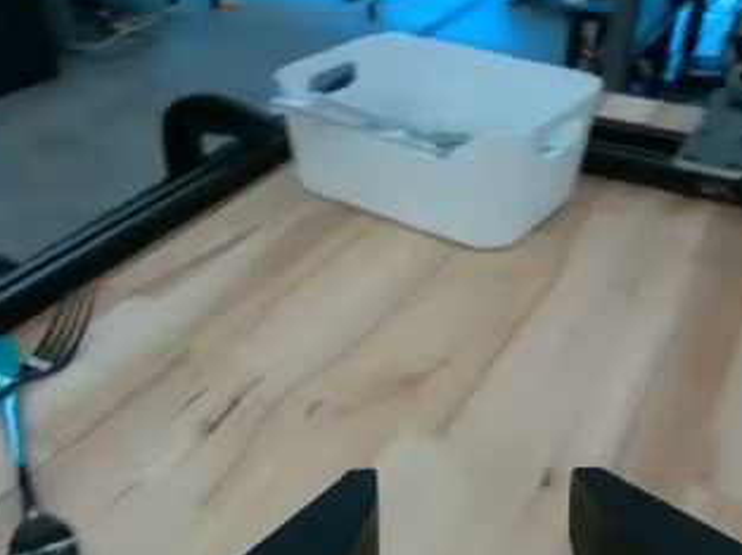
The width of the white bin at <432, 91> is 8 inches.
